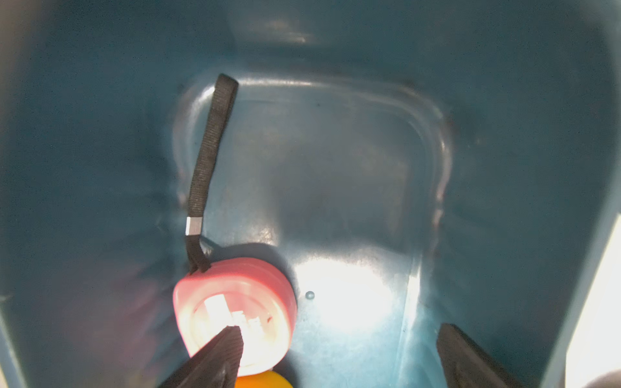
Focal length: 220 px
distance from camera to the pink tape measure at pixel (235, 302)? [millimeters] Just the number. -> 126
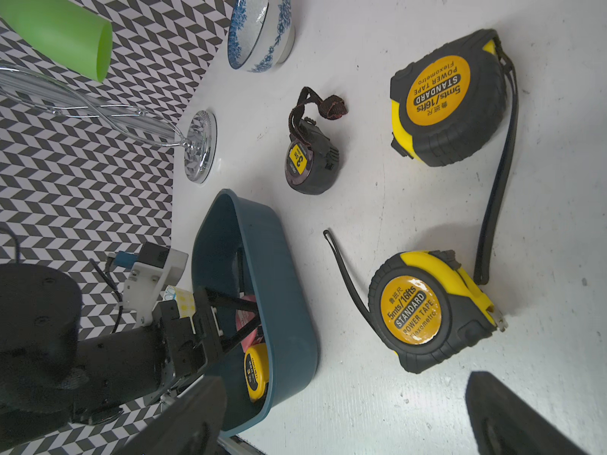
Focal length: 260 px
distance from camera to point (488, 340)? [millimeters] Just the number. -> 143
